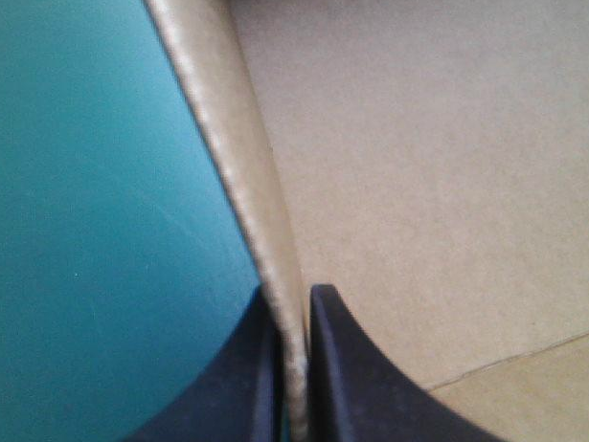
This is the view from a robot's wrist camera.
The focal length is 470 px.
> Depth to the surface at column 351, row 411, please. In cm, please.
6.8
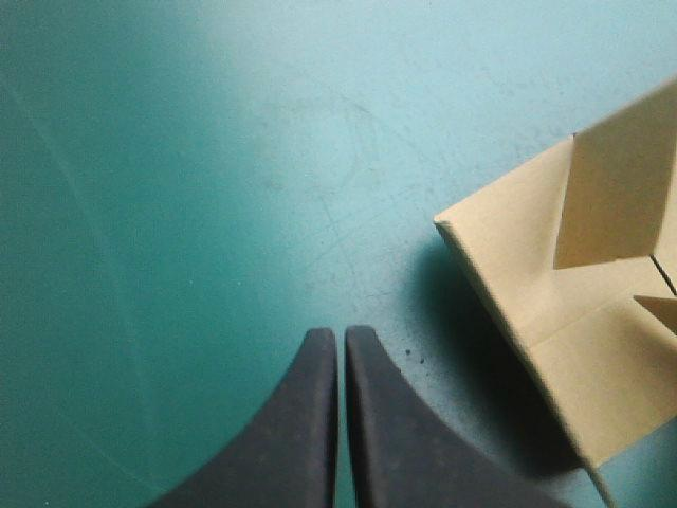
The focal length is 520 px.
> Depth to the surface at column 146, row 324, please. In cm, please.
35.2
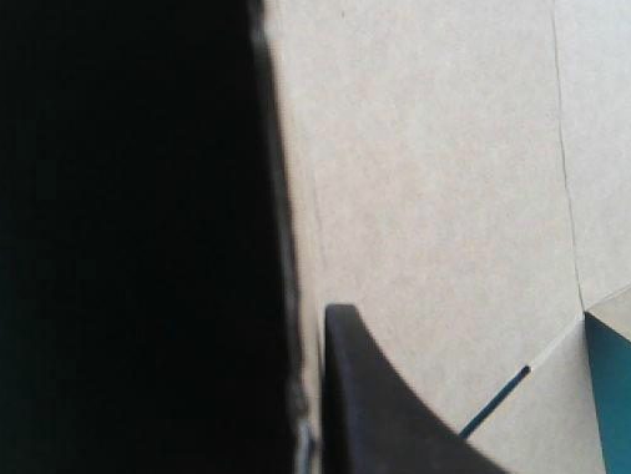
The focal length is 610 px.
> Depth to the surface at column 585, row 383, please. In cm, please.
33.8
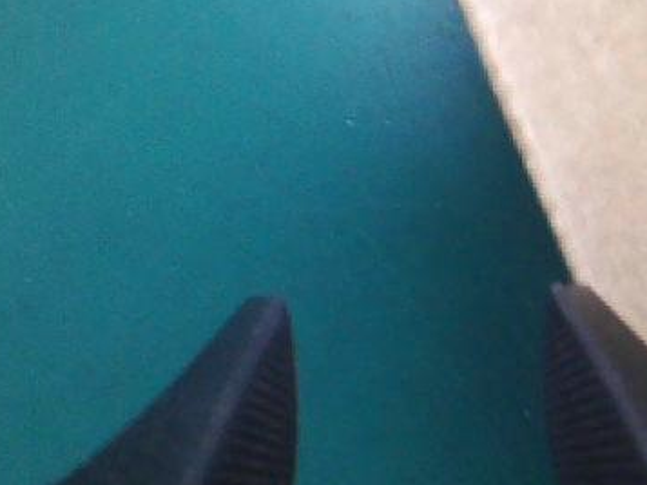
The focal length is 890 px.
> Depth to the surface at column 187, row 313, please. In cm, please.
26.3
